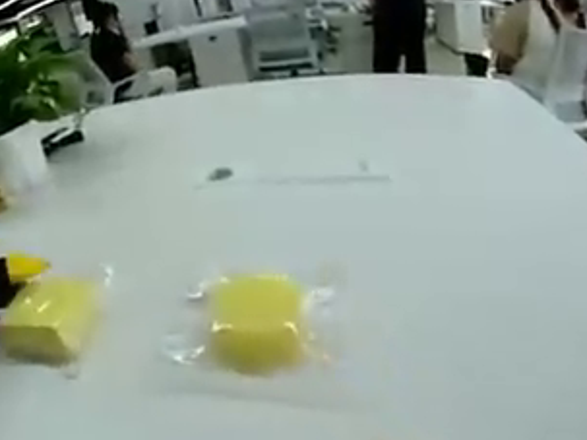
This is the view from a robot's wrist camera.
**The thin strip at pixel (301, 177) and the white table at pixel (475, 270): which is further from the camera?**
The thin strip.

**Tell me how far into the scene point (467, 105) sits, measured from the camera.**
Depth: 81.4 centimetres.

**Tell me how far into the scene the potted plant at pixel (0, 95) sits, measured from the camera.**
Roughly 59.1 centimetres from the viewpoint.

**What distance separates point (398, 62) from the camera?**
Maybe 265.2 centimetres.

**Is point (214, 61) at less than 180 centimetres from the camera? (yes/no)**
No.

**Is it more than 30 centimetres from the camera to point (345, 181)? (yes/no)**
Yes.

